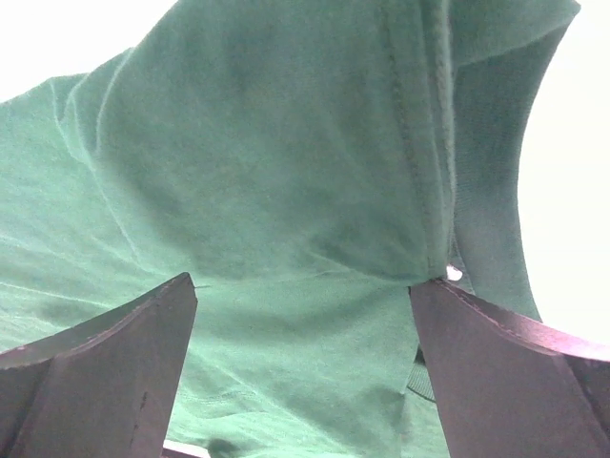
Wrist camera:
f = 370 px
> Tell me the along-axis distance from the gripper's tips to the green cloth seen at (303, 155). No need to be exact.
1 cm
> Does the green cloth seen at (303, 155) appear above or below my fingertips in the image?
above
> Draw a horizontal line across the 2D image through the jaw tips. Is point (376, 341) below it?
yes
